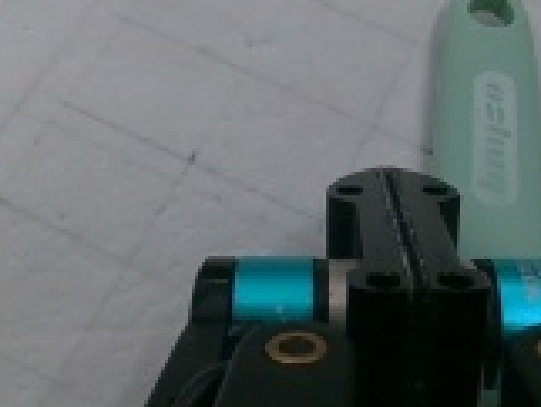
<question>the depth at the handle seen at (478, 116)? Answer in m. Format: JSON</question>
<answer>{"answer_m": 0.117}</answer>
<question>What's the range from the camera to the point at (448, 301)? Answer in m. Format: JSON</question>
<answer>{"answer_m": 0.071}</answer>
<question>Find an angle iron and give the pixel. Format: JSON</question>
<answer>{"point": null}</answer>
